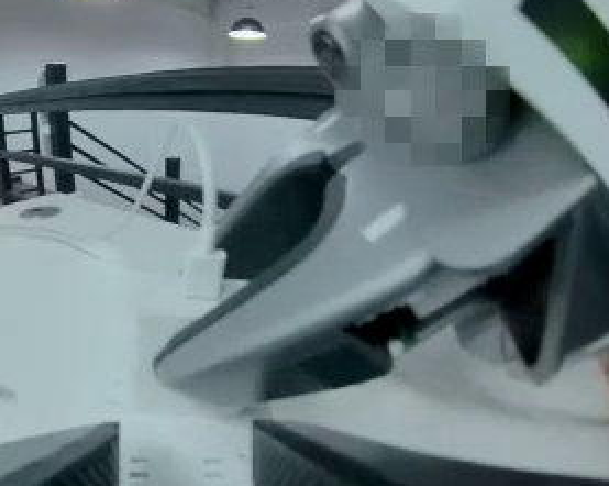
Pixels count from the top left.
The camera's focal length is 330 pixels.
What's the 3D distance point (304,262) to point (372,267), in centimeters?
2.2 cm
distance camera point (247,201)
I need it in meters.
0.138 m
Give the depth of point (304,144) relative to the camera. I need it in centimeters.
13.8 cm
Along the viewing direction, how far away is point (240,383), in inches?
4.3 in
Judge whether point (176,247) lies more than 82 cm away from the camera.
no
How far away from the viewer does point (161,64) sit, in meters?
4.139 m
